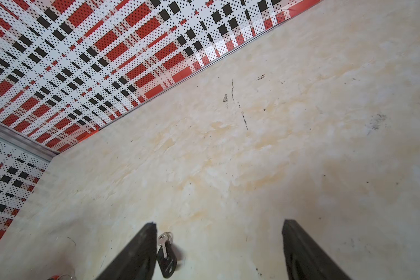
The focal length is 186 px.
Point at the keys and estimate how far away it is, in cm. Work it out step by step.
Location: (165, 256)
Endpoints: (162, 233), (170, 276)
Size in the image = √((170 - 162)² + (276 - 233)²) = 44 px
True size ≈ 5.4 cm
Depth = focal length · true size / size in the image = 186 · 5.4 / 44 = 22.8 cm
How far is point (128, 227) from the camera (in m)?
0.300
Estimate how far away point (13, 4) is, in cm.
41.9
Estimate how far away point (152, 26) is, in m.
0.475
